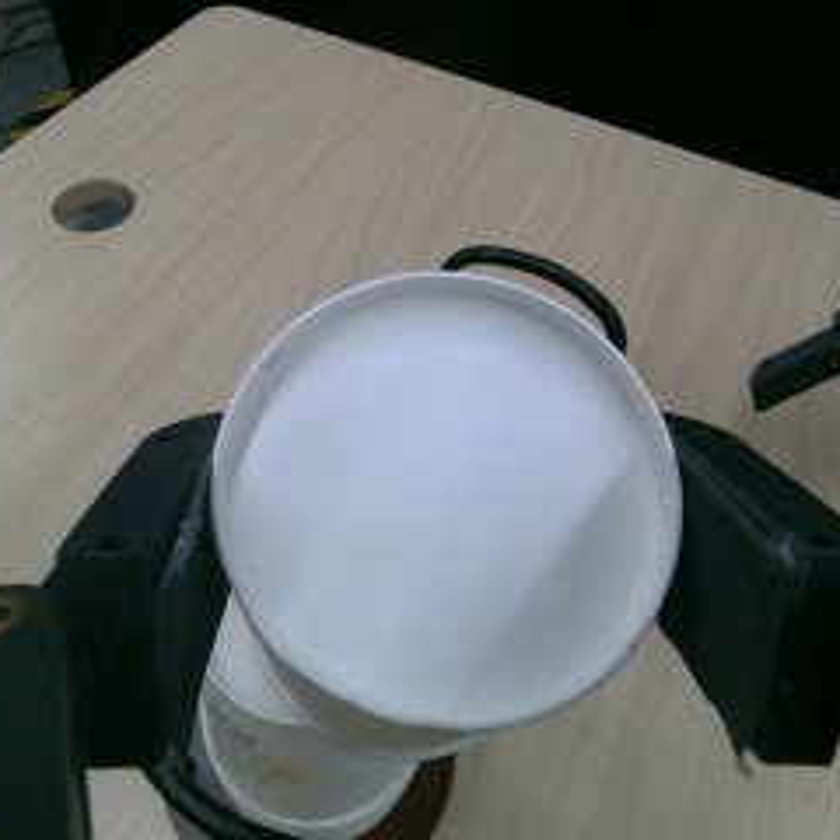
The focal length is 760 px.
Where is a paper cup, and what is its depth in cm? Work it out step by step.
Location: (446, 481)
Edges: (361, 289), (531, 715)
Size in the image = √((531 - 361)² + (715 - 289)²) = 459 px
Actual size ≈ 5.0 cm
Distance = focal length · actual size / size in the image = 760 · 5.0 / 459 = 8.3 cm
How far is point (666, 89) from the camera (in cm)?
71.5
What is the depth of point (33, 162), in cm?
47.8
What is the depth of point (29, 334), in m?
0.40
